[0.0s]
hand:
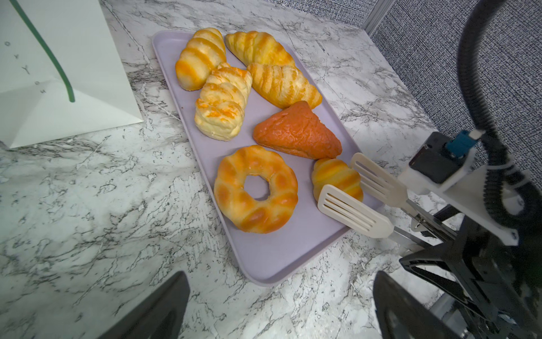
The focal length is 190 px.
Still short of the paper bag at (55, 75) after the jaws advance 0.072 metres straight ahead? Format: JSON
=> {"value": true}
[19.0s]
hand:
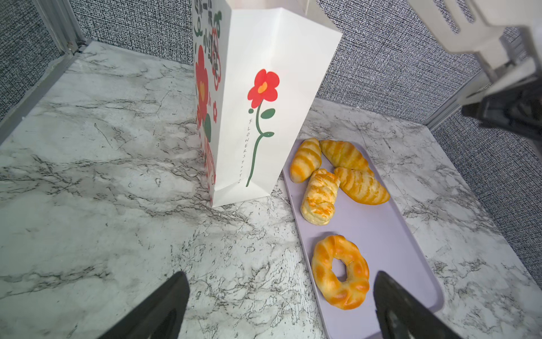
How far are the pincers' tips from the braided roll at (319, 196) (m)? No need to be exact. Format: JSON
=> {"value_m": 0.27}
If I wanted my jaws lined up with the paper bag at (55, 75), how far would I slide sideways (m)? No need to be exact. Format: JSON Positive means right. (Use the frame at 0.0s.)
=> {"right_m": -0.20}
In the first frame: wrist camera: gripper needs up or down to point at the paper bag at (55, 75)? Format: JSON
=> {"value": "up"}
